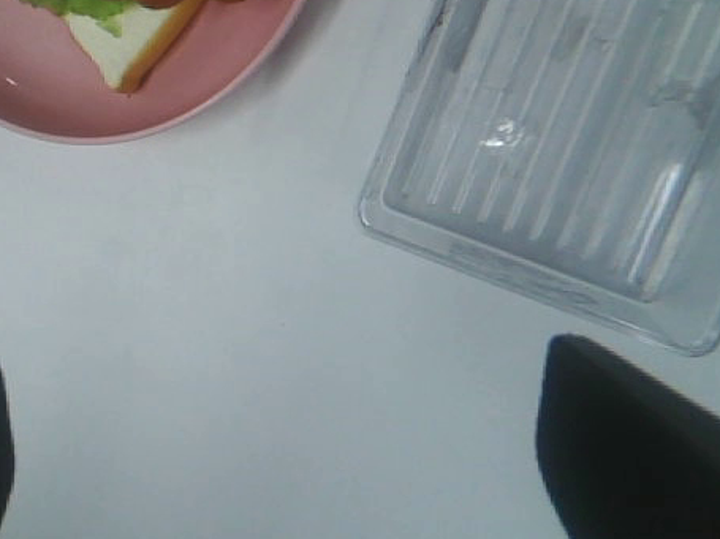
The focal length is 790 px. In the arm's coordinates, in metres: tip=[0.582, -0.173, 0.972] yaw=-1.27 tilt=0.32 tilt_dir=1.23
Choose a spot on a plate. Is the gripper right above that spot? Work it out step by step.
Plate: pixel (0, 54)
Going straight down, the gripper lands at: (383, 183)
Gap right in the picture ≈ -0.172 m
Gap up in the picture ≈ 0.052 m
Picture right, in the arm's axes = (cos(yaw), sin(yaw)) = (cos(-1.27), sin(-1.27)) = (0.296, -0.955)
Picture up, in the arm's axes = (-sin(yaw), cos(yaw)) = (0.955, 0.296)
Move = gap right * picture right + gap up * picture up = -0.172 * (0.296, -0.955) + 0.052 * (0.955, 0.296) = (-0.001, 0.180) m
New position = tip + move = (0.582, -0.173) + (-0.001, 0.180) = (0.581, 0.007) m
Distance to move = sqrt((-0.001)^2 + 0.180^2) = 0.180 m
Lined up (within 0.02 m)? 0.180 >= 0.02, so no
